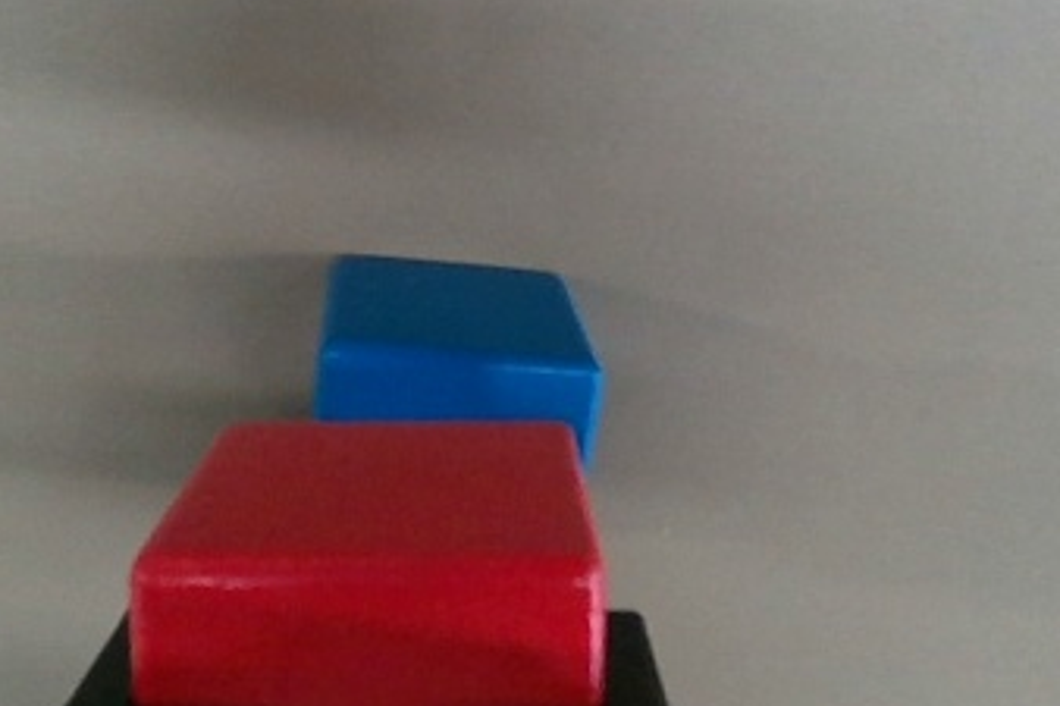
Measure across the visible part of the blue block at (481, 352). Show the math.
Physical size ≈ 4.9 cm
Endpoints: (323, 328), (599, 371)
Size in the image = √((599 - 323)² + (371 - 328)²) = 279 px
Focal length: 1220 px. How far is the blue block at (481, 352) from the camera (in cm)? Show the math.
Distance from the camera = focal length × physical size / size in the image = 1220 × 4.9 / 279 = 21.4 cm
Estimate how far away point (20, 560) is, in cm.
26.5
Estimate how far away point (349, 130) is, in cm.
24.2
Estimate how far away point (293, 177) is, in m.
0.24
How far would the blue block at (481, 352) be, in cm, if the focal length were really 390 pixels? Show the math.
Distance from the camera = focal length × physical size / size in the image = 390 × 4.9 / 279 = 6.8 cm
